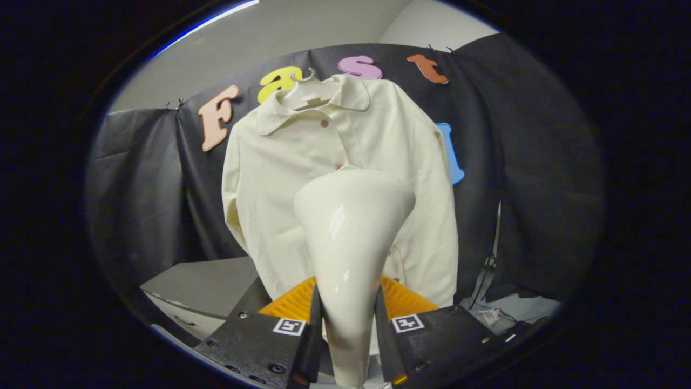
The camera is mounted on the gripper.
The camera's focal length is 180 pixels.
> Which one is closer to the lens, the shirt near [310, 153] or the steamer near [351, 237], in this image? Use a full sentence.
For the shirt near [310, 153] versus the steamer near [351, 237], closer to the camera is the steamer.
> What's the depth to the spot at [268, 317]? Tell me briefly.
The spot at [268, 317] appears at a camera distance of 6.2cm.
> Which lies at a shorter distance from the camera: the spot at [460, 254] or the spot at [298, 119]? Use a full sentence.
Between the spot at [460, 254] and the spot at [298, 119], the one closer to the camera is the spot at [298, 119].
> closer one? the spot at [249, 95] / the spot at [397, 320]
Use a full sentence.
In the depth comparison of the spot at [249, 95] and the spot at [397, 320], the closer one is the spot at [397, 320].
